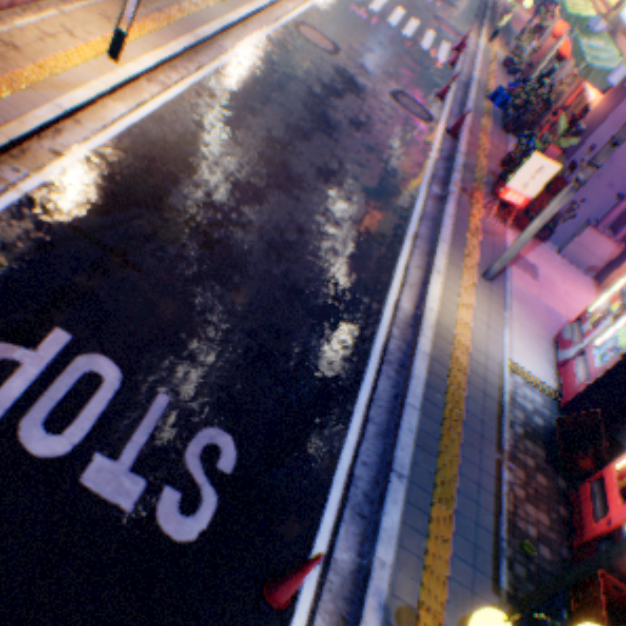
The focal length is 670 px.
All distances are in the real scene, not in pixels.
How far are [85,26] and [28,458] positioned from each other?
8964mm

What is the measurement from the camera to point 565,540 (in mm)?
9097

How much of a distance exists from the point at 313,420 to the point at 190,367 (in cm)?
168

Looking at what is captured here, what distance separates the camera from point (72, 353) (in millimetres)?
7027

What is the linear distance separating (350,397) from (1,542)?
503cm

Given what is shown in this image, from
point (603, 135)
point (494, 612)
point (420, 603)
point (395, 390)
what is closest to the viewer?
point (494, 612)

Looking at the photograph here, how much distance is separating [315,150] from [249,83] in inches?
85.7

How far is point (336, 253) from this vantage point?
38.4 ft

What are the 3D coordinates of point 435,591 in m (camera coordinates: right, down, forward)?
(1.31, 3.05, 7.10)

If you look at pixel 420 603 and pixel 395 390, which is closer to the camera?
pixel 420 603

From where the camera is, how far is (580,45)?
19130 mm

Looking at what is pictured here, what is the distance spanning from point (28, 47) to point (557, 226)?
40.6ft

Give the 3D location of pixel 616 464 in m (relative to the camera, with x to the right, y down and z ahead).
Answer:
(4.09, 2.13, 9.34)

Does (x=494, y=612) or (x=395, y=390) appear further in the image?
(x=395, y=390)

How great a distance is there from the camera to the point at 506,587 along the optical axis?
7803 mm

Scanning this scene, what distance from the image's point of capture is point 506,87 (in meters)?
27.2

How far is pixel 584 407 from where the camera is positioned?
37.6 feet

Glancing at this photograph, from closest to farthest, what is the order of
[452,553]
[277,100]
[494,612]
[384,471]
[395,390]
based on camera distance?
[494,612], [452,553], [384,471], [395,390], [277,100]

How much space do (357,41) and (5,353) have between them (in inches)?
709

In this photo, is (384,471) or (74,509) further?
(384,471)

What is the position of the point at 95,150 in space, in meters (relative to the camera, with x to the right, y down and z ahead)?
(-3.21, -2.30, 10.00)

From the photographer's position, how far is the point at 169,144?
11.3 metres

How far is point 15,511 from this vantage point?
5.42 meters
